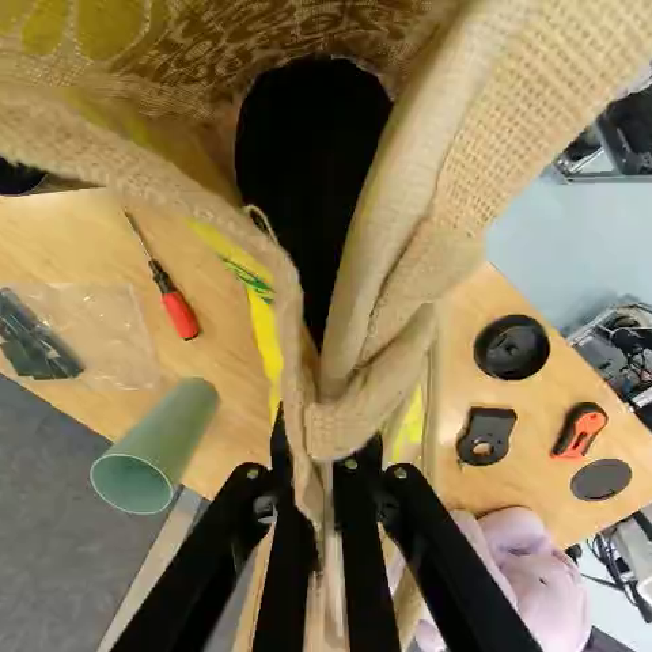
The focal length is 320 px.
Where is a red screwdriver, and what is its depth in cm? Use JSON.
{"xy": [181, 313], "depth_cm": 43.0}
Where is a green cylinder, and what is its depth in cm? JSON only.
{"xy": [155, 444], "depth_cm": 35.6}
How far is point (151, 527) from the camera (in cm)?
53.6
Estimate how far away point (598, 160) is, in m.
0.91
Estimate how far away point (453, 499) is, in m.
0.56
